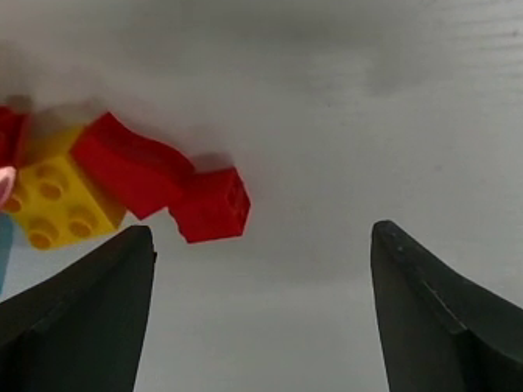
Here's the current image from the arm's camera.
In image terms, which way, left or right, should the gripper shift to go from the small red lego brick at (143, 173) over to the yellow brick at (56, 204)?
left

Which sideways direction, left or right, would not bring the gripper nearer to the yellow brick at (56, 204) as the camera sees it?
right

